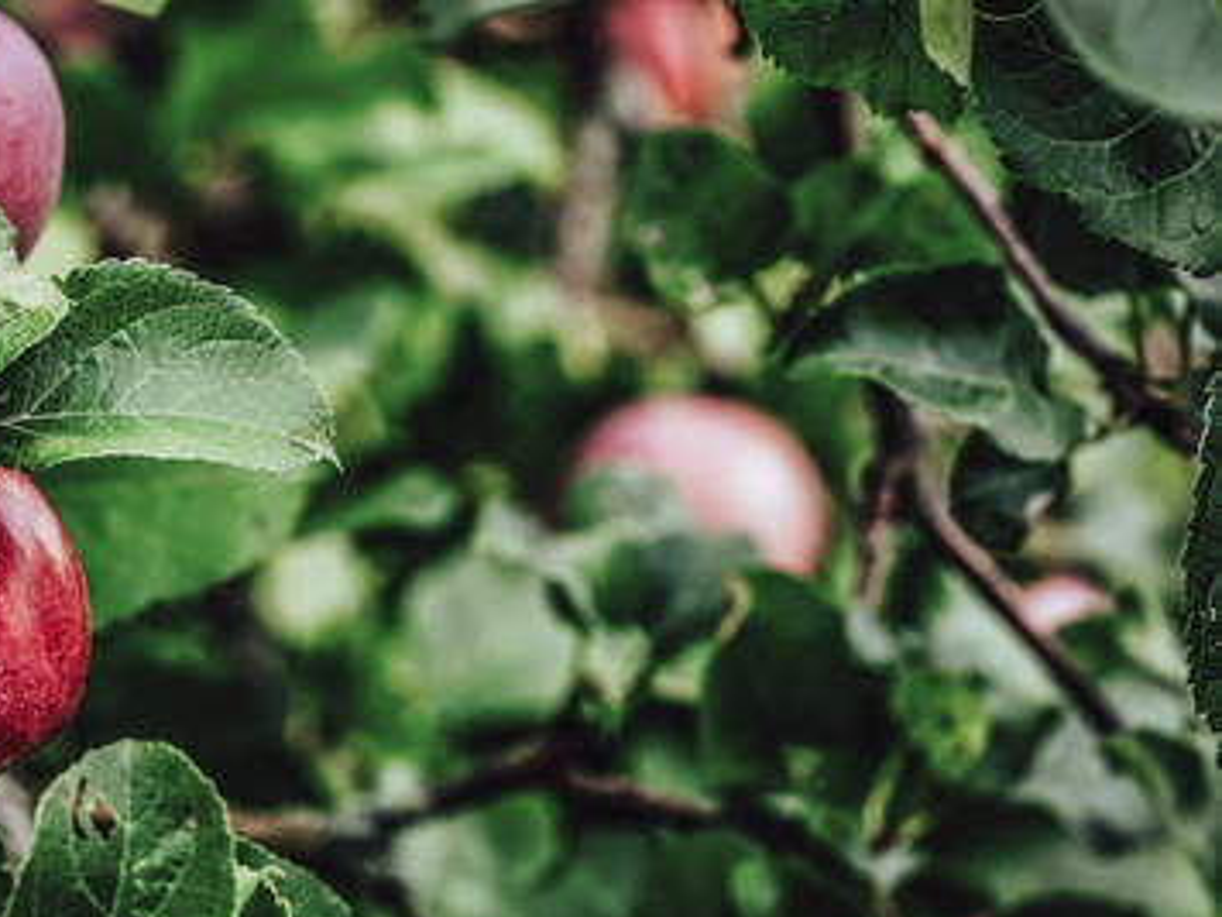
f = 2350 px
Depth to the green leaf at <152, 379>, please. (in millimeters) About 445 millimeters.
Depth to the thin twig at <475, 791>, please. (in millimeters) About 682 millimeters.
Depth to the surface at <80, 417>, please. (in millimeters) About 444 millimeters.
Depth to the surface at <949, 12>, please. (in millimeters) About 440 millimeters.
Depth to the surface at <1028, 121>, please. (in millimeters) About 459 millimeters.
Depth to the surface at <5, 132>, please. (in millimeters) About 476 millimeters.
